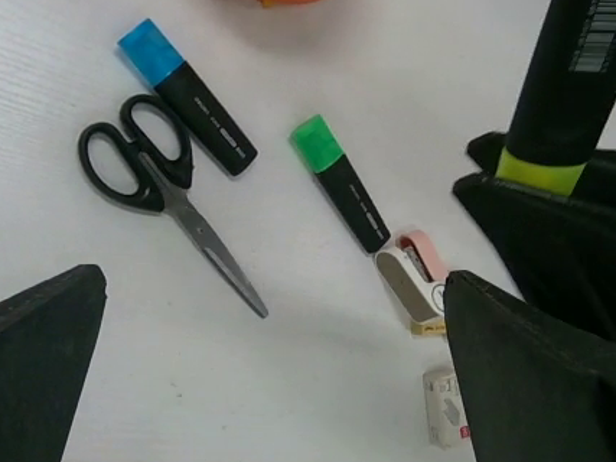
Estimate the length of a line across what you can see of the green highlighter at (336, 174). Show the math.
Actual span ≈ 10.4 cm
Edges: (303, 123), (382, 245)
Apparent span = √((382 - 303)² + (245 - 123)²) = 145 px
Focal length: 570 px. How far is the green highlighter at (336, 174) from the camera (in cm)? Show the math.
Depth = focal length · actual span / apparent span = 570 · 10.4 / 145 = 40.9 cm
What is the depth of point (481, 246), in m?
0.477
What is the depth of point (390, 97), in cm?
43.7
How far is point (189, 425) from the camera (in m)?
0.330
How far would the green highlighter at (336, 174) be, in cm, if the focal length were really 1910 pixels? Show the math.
Depth = focal length · actual span / apparent span = 1910 · 10.4 / 145 = 137.0 cm
